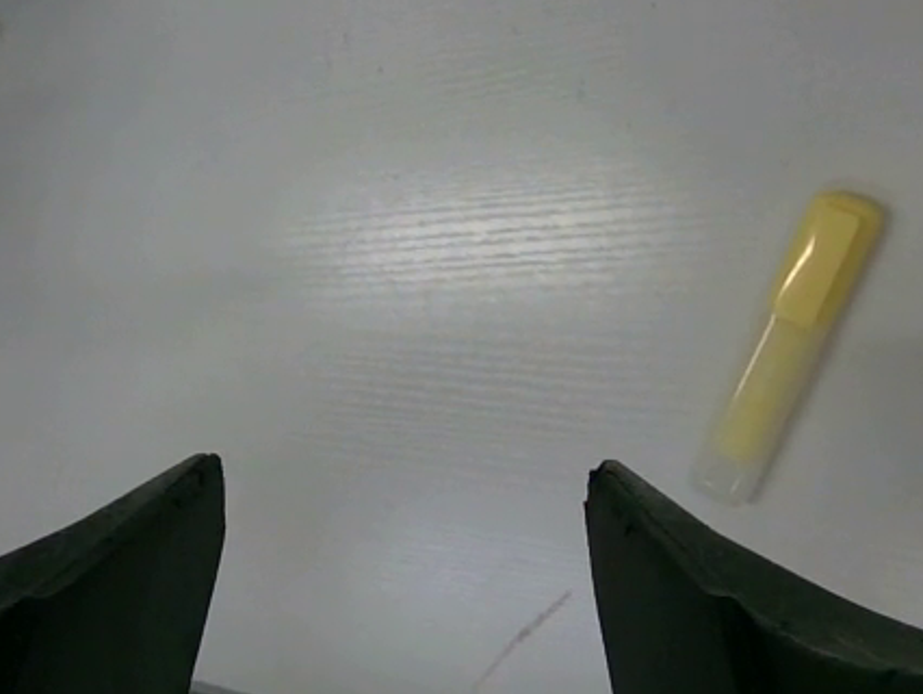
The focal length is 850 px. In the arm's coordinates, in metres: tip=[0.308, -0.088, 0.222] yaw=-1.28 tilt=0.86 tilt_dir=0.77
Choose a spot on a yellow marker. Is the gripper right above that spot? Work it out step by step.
Yellow marker: at (789, 343)
Where the gripper would land: (675, 352)
Offset right in the picture ≈ 0.043 m
Offset up in the picture ≈ 0.006 m
Picture right, in the arm's axes = (cos(yaw), sin(yaw)) = (cos(-1.28), sin(-1.28)) = (0.287, -0.958)
Picture up, in the arm's axes = (-sin(yaw), cos(yaw)) = (0.958, 0.287)
Move = offset right * picture right + offset up * picture up = 0.043 * (0.287, -0.958) + 0.006 * (0.958, 0.287) = (0.018, -0.039) m
Target = tip + move = (0.308, -0.088) + (0.018, -0.039) = (0.326, -0.127) m
Distance to move = sqrt(0.018^2 + (-0.039)^2) = 0.043 m
Lined up (within 0.02 m)? 0.043 >= 0.02, so no
